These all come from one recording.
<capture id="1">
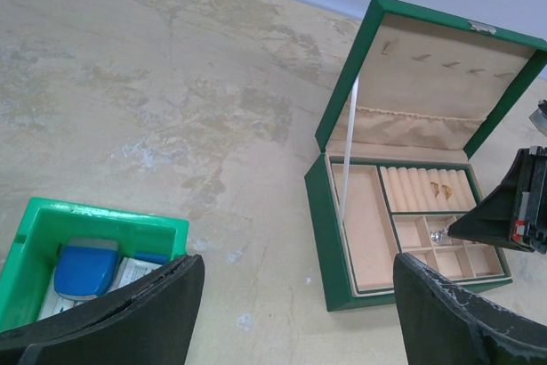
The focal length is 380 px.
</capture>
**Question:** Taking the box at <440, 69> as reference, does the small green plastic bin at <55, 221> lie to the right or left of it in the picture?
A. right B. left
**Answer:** B

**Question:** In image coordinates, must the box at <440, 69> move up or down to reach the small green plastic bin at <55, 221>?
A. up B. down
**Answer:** B

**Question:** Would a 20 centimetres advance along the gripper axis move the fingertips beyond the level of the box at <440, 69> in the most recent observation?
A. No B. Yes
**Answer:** A

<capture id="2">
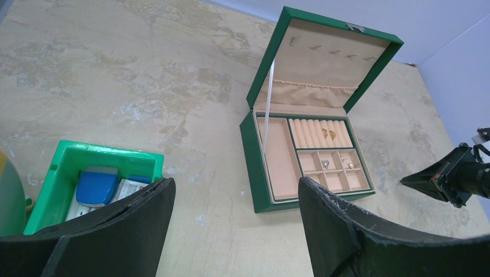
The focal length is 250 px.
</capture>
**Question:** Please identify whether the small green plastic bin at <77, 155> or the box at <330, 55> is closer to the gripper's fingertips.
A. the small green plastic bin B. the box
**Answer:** A

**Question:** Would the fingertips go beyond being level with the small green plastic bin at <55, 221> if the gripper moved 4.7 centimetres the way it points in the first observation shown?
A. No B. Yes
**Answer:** A

